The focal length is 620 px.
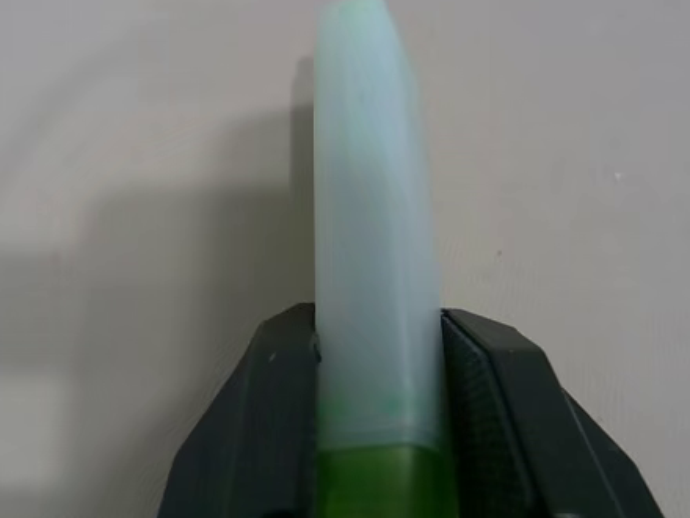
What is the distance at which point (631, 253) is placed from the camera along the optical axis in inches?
4.63

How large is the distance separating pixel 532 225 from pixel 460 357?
52 mm

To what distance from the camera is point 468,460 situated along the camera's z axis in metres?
0.073

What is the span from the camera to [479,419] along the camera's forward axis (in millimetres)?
70

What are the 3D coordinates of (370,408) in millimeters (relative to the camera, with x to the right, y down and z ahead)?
(3, 19, 76)

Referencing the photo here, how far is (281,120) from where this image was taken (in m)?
0.132

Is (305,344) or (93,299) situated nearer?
(305,344)

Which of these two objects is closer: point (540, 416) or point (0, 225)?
point (540, 416)

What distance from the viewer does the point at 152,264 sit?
119 millimetres

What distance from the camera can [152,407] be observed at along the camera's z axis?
10.6 centimetres

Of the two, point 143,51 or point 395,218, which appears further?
point 143,51

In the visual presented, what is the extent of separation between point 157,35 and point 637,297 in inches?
4.64

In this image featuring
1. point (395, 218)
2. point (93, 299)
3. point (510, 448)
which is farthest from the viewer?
point (93, 299)

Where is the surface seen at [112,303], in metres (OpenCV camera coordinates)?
(-0.045, 0.009, 0.116)

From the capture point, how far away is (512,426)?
0.063 metres

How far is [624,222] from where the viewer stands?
0.121m

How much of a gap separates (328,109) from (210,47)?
2.18 inches

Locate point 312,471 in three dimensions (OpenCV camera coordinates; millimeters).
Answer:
(-3, 22, 61)

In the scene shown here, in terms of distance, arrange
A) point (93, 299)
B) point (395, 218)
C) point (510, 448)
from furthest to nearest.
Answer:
point (93, 299), point (395, 218), point (510, 448)

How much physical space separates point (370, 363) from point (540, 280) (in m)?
0.051

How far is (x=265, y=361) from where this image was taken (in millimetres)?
72

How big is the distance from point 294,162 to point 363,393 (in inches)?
2.51
